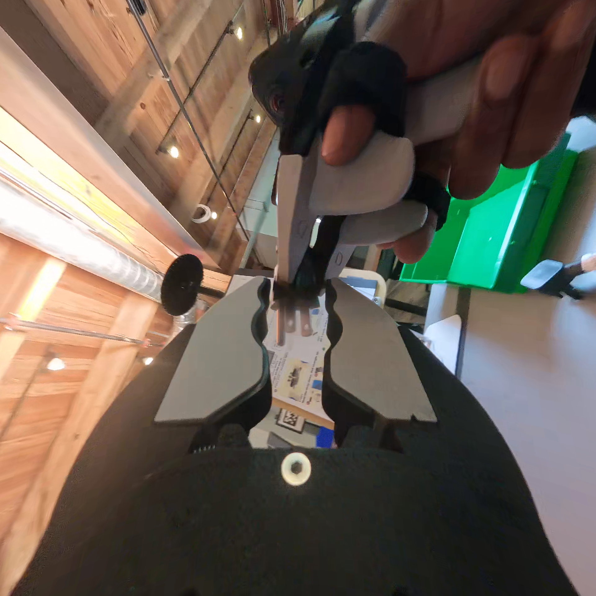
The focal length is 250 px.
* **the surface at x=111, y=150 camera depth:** 138 cm
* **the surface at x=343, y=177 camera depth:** 11 cm
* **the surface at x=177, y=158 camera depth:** 334 cm
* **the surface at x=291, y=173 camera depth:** 11 cm
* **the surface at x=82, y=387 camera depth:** 284 cm
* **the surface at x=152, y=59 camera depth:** 245 cm
